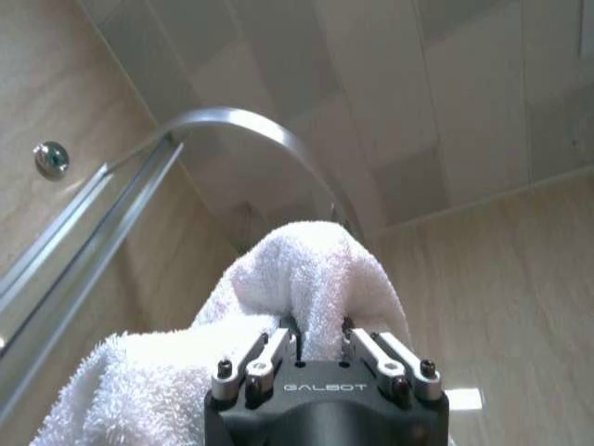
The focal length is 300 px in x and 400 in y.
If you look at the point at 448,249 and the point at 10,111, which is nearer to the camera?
the point at 10,111

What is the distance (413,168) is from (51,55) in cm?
150.2

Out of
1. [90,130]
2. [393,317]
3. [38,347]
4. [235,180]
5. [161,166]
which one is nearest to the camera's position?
[393,317]

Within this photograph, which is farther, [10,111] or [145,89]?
[145,89]

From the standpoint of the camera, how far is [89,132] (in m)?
1.202

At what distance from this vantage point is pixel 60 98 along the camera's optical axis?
1.134 meters

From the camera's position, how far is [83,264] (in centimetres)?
69.6

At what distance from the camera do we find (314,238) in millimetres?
213

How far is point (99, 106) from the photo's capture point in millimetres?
1263

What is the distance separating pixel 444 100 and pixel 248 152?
86.2 cm

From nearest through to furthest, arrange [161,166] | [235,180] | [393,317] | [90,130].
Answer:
[393,317] → [161,166] → [90,130] → [235,180]

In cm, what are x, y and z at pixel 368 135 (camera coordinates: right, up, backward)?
(29.8, 30.1, -131.1)

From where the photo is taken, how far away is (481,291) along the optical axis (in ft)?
3.818

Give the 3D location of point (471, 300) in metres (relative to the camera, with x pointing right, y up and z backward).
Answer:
(0.670, -0.213, -1.163)

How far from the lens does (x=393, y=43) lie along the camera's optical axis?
110.8 centimetres

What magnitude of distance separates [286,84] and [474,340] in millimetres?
1037

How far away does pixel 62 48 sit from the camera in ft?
3.871

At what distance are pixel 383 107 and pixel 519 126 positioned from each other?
21.21 inches

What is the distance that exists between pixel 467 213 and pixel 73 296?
1486mm

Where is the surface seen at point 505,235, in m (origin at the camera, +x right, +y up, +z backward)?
(0.860, -0.026, -1.248)

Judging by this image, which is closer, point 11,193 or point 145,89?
point 11,193

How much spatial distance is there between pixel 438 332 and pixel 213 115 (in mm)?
1011

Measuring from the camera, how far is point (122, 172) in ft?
3.884
